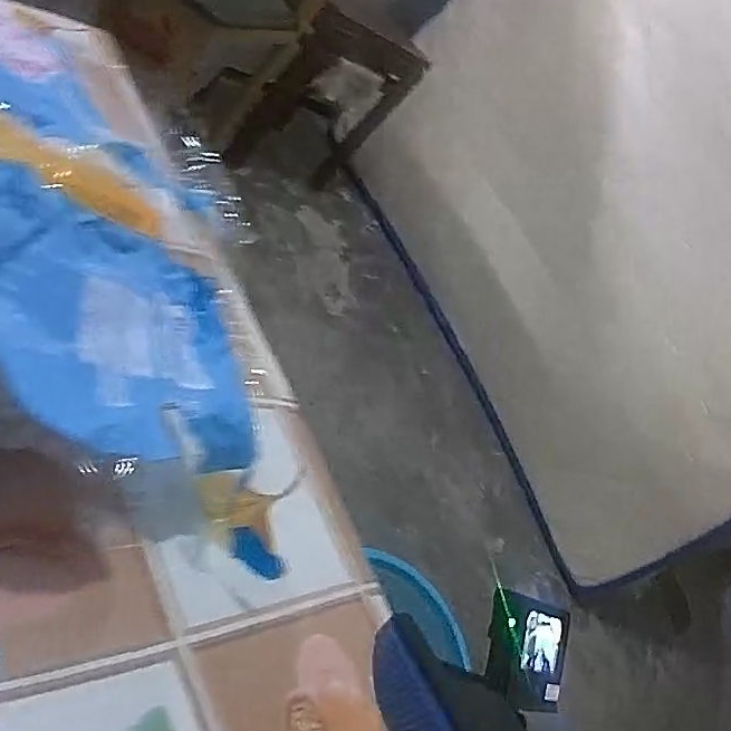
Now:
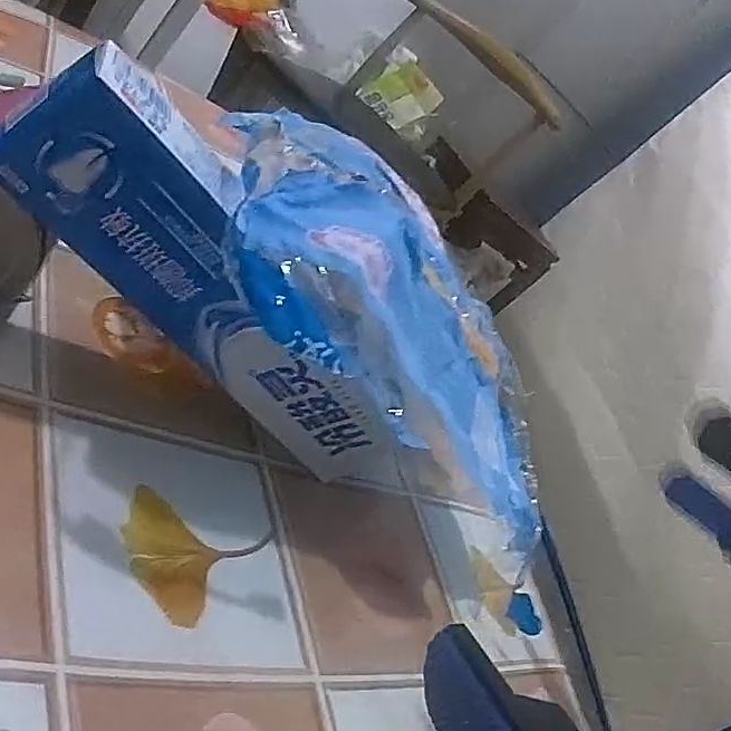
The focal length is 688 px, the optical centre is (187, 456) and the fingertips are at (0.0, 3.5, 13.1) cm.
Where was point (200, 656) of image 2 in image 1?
out of view
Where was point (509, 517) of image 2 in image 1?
[175, 435]
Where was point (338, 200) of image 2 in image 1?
out of view
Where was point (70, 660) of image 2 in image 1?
out of view
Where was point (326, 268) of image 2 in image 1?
out of view
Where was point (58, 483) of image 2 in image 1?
out of view
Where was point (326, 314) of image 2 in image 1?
out of view
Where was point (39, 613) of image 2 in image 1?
out of view
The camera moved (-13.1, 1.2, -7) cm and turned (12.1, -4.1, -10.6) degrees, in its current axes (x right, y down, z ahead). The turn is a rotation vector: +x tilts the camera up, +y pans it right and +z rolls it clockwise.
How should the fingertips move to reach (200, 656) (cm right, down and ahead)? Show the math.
In image 1: out of view, so can't triangulate
Depth by eye ≈ 20.9 cm
Right of the camera ≈ 0.4 cm
Down from the camera ≈ 6.3 cm
From the fingertips = (right, down, depth) - fingertips = (0.4, 6.3, 20.9) - (0.0, 3.5, 13.1) = (0.4, 2.8, 7.8) cm
Between the fingers? no
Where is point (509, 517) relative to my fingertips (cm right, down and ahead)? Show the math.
In image 1: (175, 435)
Lens distortion: too large to triangulate
Depth by eye ≈ 27.3 cm
Right of the camera ≈ 13.9 cm
Down from the camera ≈ 2.6 cm
From the fingertips = (right, down, depth) - fingertips = (13.9, 2.6, 27.3) - (0.0, 3.5, 13.1) = (13.9, -0.9, 14.2) cm
Between the fingers? no
